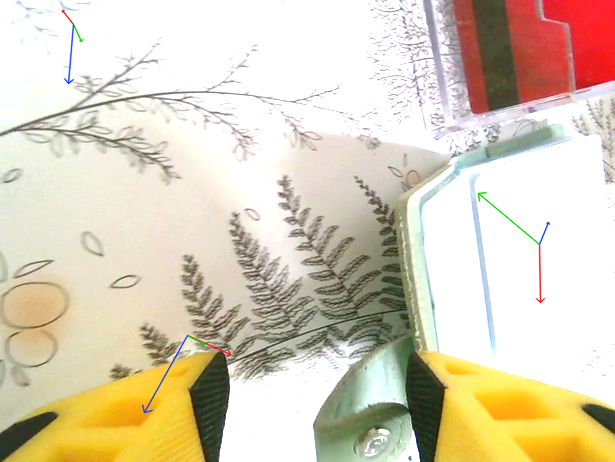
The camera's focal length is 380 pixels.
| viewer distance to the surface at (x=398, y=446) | 4.2 inches |
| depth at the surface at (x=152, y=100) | 3.8 inches |
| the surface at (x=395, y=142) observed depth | 5.5 inches |
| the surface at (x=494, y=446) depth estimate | 2.1 inches |
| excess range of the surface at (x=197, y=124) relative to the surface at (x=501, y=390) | 1.4 inches |
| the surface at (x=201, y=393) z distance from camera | 2.9 inches |
